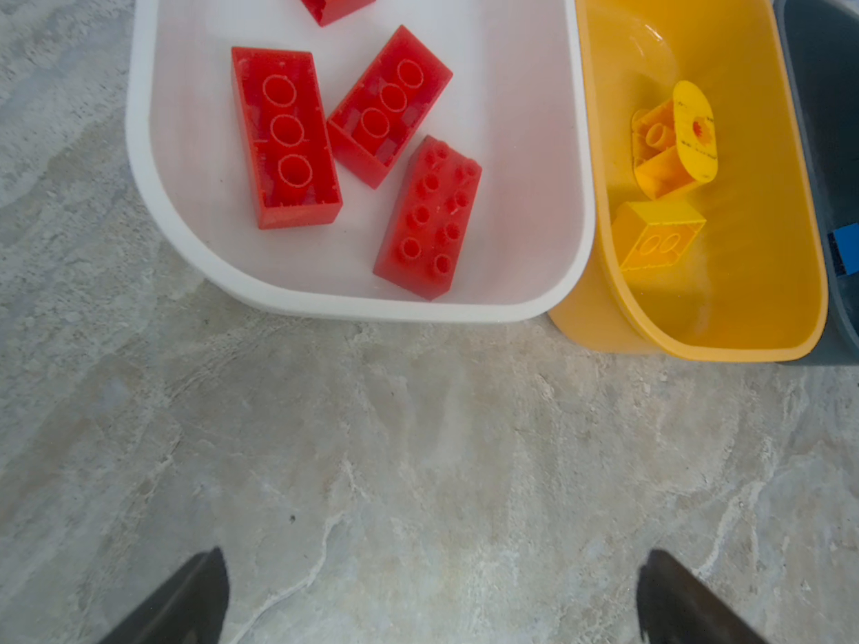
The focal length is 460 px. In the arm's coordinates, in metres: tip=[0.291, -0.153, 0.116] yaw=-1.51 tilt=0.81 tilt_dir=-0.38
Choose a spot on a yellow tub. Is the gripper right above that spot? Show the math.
Yellow tub: pixel (674, 5)
Where the gripper would land: (320, 509)
Gap right in the image ≈ 0.214 m
Gap up in the image ≈ 0.289 m
Image right, in the arm's axes = (cos(yaw), sin(yaw)) = (cos(-1.51), sin(-1.51)) = (0.061, -0.998)
Image up, in the arm's axes = (-sin(yaw), cos(yaw)) = (0.998, 0.061)
Move = gap right × image right + gap up × image up = 0.214 × (0.061, -0.998) + 0.289 × (0.998, 0.061) = (0.301, -0.196) m
New position = tip + move = (0.291, -0.153) + (0.301, -0.196) = (0.592, -0.349) m
Distance to move = √(0.301² + (-0.196)²) = 0.359 m
Lined up (within 0.02 m)? 0.359 ≥ 0.02, so no
